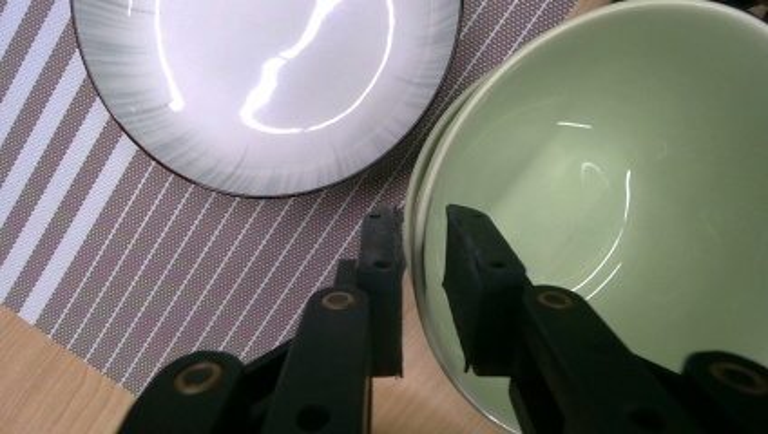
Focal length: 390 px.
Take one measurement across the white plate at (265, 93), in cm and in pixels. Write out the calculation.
Physical span ≈ 15.5 cm
Opposite edges: (102, 98), (432, 98)
Apparent span = 432 - 102 = 330 px
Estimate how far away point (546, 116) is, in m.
0.16
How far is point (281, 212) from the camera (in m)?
0.22
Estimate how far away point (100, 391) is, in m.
0.24
